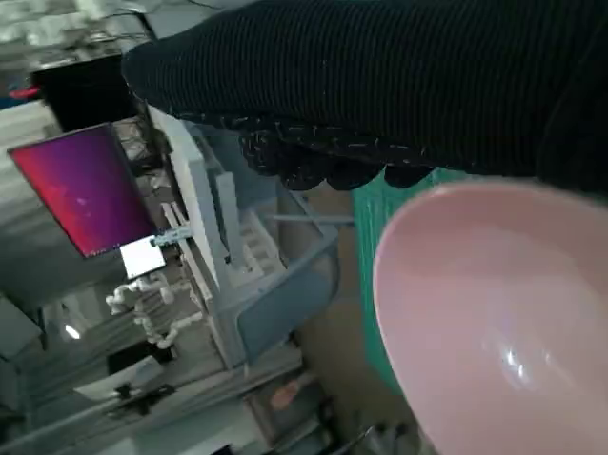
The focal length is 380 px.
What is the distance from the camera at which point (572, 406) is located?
6.33 inches

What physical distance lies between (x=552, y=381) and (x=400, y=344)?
0.224ft

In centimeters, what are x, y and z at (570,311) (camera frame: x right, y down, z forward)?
(10.6, 3.4, 15.2)

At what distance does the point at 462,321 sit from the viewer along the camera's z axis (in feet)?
0.621

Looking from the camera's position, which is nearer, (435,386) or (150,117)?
(435,386)

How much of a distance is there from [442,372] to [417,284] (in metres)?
0.054

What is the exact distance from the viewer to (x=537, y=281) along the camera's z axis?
15.6 cm

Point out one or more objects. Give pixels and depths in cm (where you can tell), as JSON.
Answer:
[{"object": "glove", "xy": [380, 85]}, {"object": "bowl", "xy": [504, 323], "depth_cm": 17.8}]

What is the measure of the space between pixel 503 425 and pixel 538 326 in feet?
0.181

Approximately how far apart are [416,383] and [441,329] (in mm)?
37

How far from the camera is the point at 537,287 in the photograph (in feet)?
0.519

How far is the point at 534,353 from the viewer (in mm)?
174

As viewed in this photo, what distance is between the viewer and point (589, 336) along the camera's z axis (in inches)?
5.86

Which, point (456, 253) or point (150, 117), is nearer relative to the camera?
point (456, 253)

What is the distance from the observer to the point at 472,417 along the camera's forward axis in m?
0.194

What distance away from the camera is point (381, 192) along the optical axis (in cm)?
41.7

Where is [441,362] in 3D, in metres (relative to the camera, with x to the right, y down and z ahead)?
(0.072, 0.071, 0.201)
